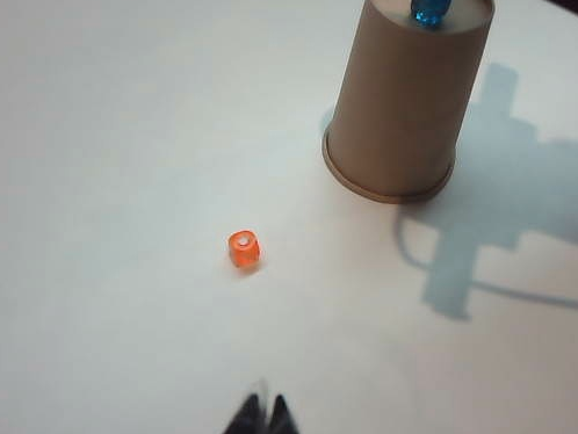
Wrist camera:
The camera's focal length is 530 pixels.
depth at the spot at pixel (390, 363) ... 21.8 cm
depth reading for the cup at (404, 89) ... 21.8 cm
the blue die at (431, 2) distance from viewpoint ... 20.0 cm
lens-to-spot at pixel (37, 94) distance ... 30.0 cm
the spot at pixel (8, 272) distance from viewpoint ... 23.6 cm
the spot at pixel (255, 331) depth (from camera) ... 22.5 cm
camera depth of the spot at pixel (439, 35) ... 19.9 cm
